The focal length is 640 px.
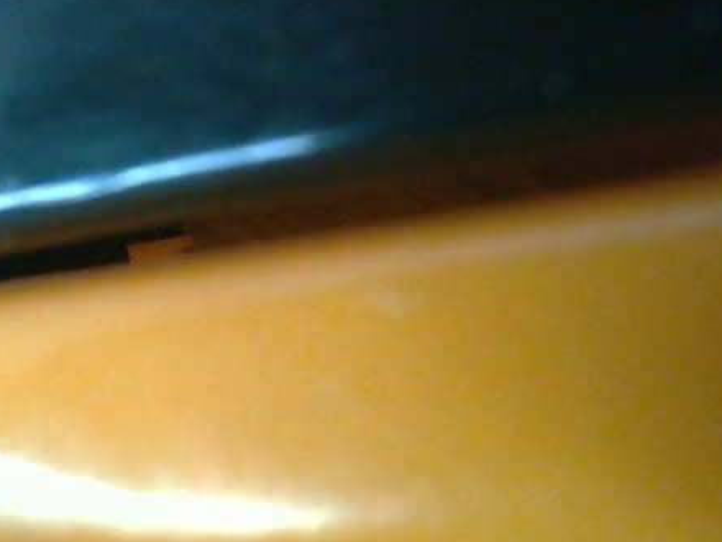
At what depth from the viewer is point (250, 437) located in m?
0.046

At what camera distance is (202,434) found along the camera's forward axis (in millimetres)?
47

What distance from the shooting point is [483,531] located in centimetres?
4.2

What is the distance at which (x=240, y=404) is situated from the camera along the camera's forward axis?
0.151 feet
